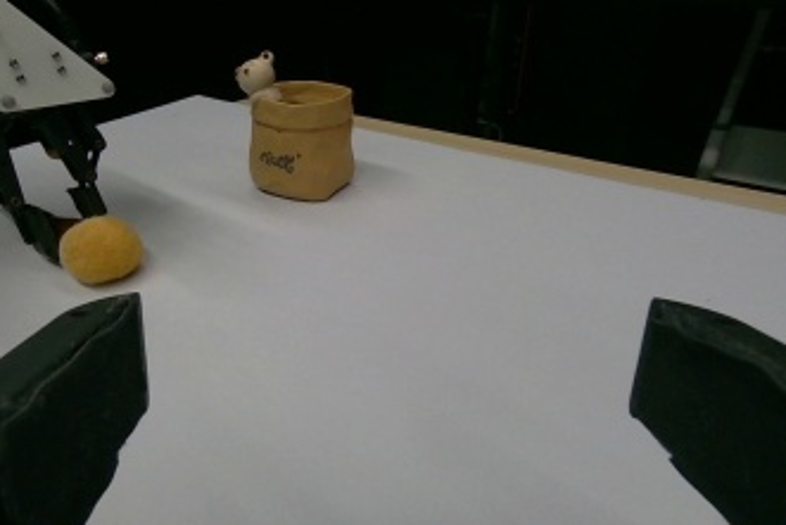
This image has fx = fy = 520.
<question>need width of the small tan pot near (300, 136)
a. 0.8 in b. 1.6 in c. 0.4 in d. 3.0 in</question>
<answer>d.</answer>
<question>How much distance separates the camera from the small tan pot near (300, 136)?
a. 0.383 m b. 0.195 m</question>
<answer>a.</answer>
